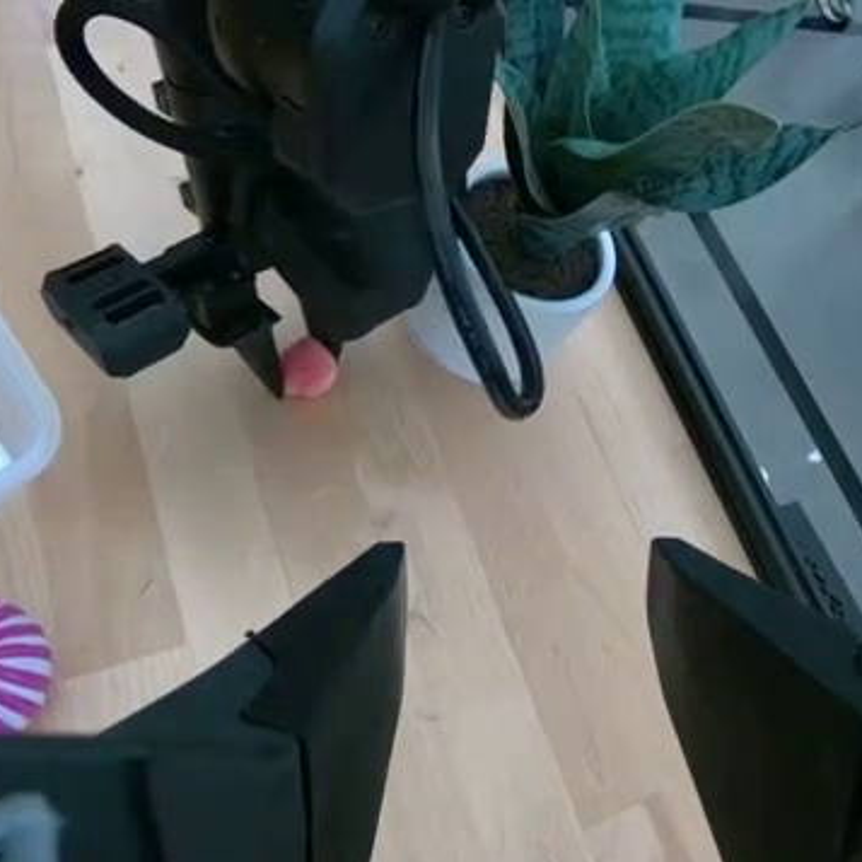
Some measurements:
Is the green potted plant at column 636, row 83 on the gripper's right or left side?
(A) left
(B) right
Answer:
B
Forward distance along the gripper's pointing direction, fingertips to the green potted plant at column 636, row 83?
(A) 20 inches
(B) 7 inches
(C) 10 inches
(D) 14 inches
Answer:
C
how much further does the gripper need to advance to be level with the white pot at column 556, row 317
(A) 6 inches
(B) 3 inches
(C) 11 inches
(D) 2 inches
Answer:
C
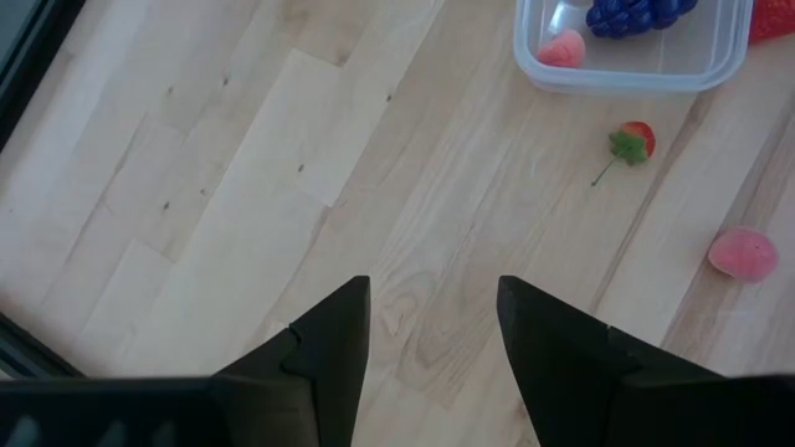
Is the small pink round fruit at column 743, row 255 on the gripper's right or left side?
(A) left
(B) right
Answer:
B
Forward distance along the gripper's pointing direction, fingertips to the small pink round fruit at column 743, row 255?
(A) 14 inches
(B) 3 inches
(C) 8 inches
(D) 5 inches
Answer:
D
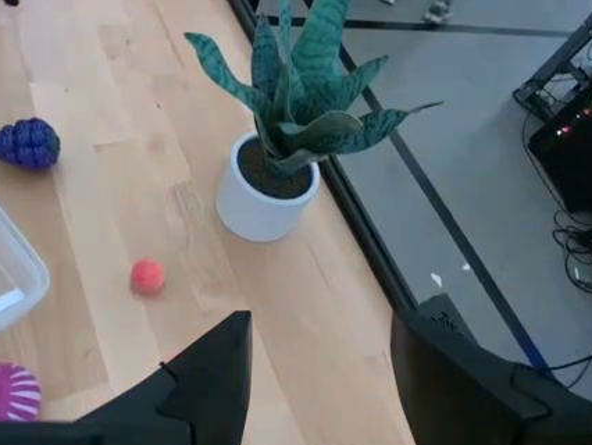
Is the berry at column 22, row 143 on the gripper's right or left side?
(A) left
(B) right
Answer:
A
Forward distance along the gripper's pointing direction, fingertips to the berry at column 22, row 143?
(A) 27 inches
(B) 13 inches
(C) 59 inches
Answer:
B
